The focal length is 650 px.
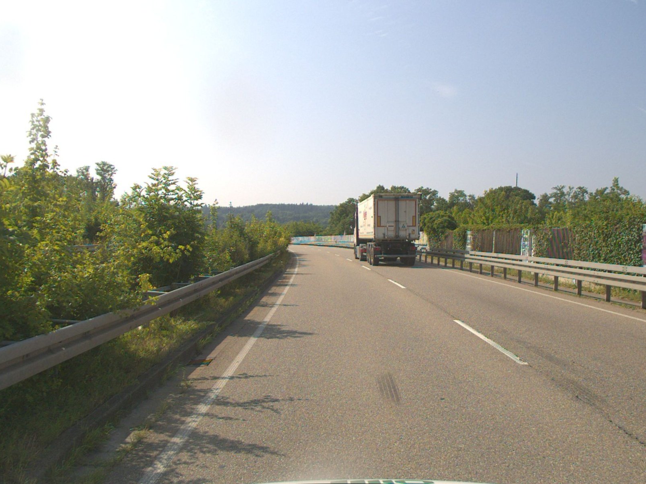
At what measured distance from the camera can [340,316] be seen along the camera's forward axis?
12956 mm

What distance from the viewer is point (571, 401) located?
6173 mm

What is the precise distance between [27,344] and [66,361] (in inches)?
53.3

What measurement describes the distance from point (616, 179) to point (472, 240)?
16.7 metres

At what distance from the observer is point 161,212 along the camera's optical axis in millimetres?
12023

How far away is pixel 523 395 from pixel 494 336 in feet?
12.2

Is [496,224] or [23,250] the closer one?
[23,250]

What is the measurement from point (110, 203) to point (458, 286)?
40.7 meters

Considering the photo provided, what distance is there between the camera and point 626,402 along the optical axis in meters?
6.16

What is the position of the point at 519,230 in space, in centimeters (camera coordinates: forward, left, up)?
(3385, -1031, 55)

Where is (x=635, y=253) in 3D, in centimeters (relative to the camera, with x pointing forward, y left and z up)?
(2139, -1043, -35)

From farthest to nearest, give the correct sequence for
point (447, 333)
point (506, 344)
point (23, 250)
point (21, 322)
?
point (447, 333), point (506, 344), point (21, 322), point (23, 250)

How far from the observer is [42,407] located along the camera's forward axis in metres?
5.43

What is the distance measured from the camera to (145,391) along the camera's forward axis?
6.36 metres

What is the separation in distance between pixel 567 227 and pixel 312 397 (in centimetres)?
2367

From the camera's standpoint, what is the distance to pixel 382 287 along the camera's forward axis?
1979 cm

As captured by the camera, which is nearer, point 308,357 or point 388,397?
point 388,397

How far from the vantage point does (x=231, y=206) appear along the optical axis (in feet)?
74.6

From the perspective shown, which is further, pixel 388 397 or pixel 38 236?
pixel 388 397

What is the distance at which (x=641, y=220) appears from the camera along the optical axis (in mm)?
21157

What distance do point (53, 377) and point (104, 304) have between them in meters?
0.86

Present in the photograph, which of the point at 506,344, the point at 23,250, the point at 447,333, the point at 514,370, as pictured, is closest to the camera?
the point at 23,250

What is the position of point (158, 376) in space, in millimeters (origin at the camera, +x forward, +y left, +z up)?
(6886, 1718, -1339)
